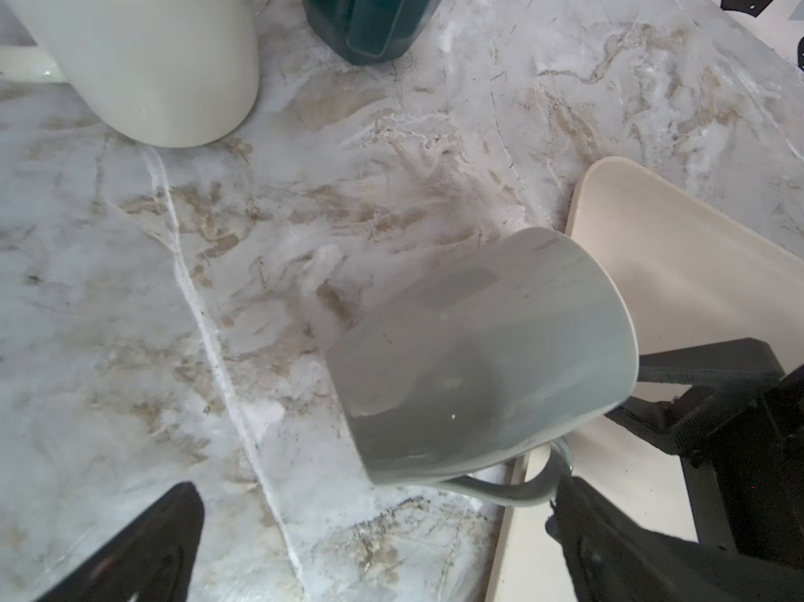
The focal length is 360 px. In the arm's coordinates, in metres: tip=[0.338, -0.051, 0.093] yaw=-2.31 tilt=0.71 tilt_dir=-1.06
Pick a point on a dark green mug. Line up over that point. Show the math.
Dark green mug: at (369, 14)
Where the gripper would land: (336, 441)
Offset right in the image ≈ -0.003 m
Offset up in the image ≈ 0.146 m
Image right, in the arm's axes = (cos(yaw), sin(yaw)) = (cos(-2.31), sin(-2.31)) = (-0.674, -0.739)
Image up, in the arm's axes = (-sin(yaw), cos(yaw)) = (0.739, -0.674)
Move = offset right × image right + offset up × image up = -0.003 × (-0.674, -0.739) + 0.146 × (0.739, -0.674) = (0.110, -0.096) m
Goal = tip + move = (0.338, -0.051) + (0.110, -0.096) = (0.448, -0.147) m
Distance to move = √(0.110² + (-0.096)²) = 0.146 m
Lined up before moving (within 0.02 m)? 0.146 ≥ 0.02, so no
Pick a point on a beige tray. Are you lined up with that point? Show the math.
Beige tray: at (706, 274)
Where the gripper would land: (336, 441)
Offset right in the image ≈ 0.253 m
Offset up in the image ≈ 0.092 m
Image right, in the arm's axes = (cos(yaw), sin(yaw)) = (cos(-2.31), sin(-2.31)) = (-0.674, -0.739)
Image up, in the arm's axes = (-sin(yaw), cos(yaw)) = (0.739, -0.674)
Move = offset right × image right + offset up × image up = 0.253 × (-0.674, -0.739) + 0.092 × (0.739, -0.674) = (-0.103, -0.249) m
Goal = tip + move = (0.338, -0.051) + (-0.103, -0.249) = (0.235, -0.300) m
Distance to move = √((-0.103)² + (-0.249)²) = 0.269 m
Lined up (within 0.02 m)? 0.269 ≥ 0.02, so no
